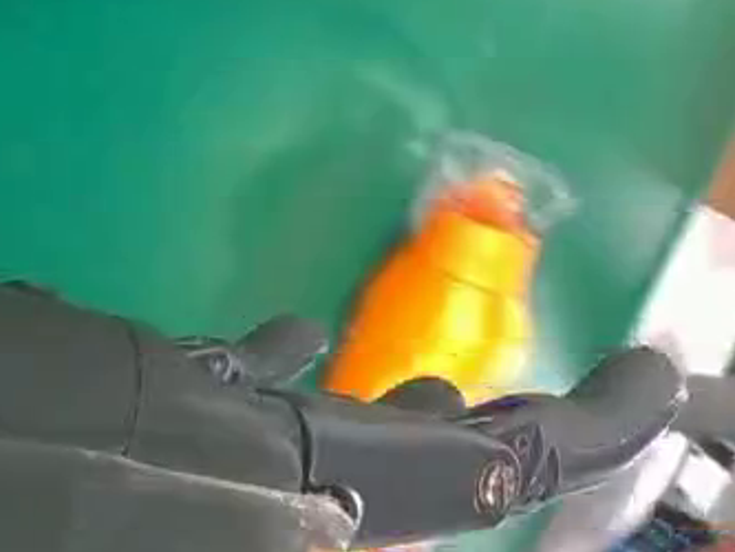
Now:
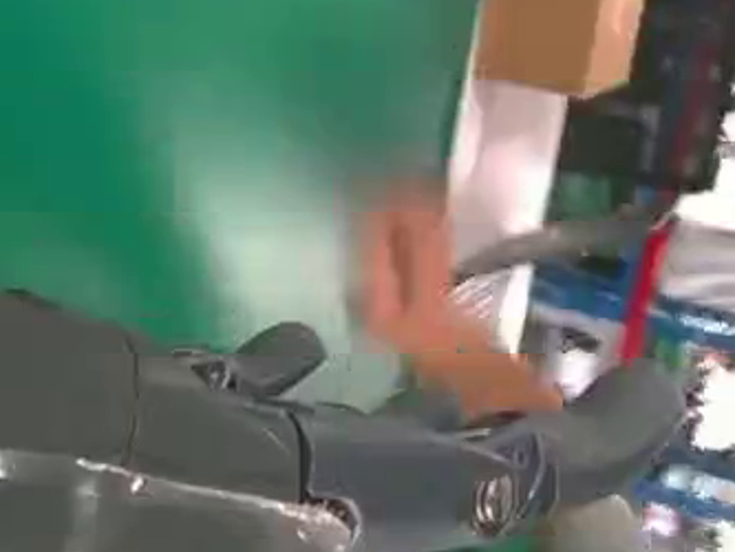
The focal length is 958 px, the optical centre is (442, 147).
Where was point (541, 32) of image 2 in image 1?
out of view
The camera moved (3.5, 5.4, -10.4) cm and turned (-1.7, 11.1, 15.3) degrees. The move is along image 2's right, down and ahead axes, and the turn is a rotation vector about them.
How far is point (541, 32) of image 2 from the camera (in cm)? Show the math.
Same point in image 1: out of view, so can't triangulate
Estimated depth ≈ 91.2 cm
